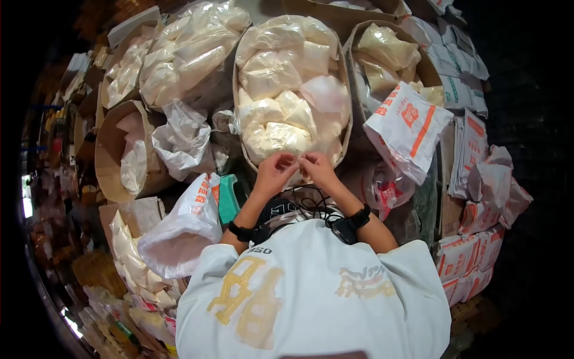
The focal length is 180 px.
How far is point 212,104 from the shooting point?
35.21 inches

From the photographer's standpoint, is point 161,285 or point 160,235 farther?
point 161,285

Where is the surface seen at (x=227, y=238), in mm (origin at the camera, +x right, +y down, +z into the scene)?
(-181, 133, 423)

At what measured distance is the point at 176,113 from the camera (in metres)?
0.720

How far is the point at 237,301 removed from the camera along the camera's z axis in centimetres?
23.1

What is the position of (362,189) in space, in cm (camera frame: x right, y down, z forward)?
(36.5, 3.0, 104.2)

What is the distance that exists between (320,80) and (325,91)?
3.02 inches

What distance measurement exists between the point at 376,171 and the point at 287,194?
48.9 centimetres

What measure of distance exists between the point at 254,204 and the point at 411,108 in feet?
2.836

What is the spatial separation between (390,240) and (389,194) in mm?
483

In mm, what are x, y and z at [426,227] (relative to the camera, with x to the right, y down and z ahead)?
(1297, 433, 1528)

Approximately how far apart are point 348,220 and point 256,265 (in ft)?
0.828

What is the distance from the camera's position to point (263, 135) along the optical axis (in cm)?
72.5

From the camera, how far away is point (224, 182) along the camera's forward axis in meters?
1.045

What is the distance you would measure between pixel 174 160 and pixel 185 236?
1.411ft

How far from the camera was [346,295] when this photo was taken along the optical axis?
8.84 inches

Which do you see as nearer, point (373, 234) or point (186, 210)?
point (373, 234)

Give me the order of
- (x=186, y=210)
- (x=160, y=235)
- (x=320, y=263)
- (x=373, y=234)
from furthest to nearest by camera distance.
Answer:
(x=186, y=210), (x=160, y=235), (x=373, y=234), (x=320, y=263)

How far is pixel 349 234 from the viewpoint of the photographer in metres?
0.447

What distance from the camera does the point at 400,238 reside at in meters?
1.303

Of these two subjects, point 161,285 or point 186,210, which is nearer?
point 186,210

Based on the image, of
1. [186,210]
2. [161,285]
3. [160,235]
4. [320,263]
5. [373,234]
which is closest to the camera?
[320,263]

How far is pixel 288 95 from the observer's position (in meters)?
0.758
